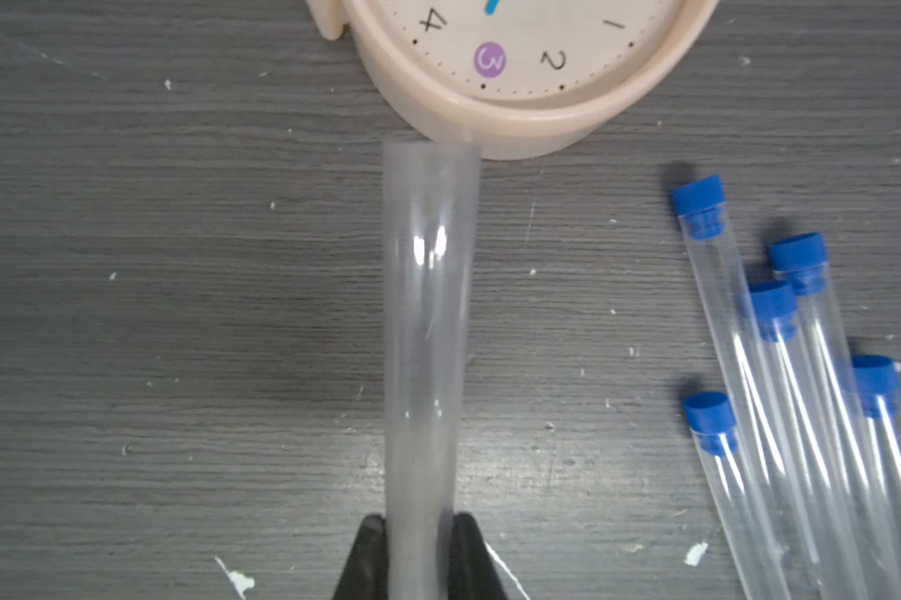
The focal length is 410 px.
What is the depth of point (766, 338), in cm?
15.9
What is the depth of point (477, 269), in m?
0.160
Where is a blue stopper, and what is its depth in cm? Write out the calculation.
Position in the image: (700, 199)
Endpoints: (693, 182), (712, 238)
Apparent size = √((712 − 693)² + (238 − 182)²) = 59 px
True size ≈ 2.1 cm
Depth = focal length × true size / apparent size = 410 × 2.1 / 59 = 14.6 cm
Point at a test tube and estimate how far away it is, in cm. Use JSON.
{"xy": [740, 503], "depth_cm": 16.8}
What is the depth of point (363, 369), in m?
0.162
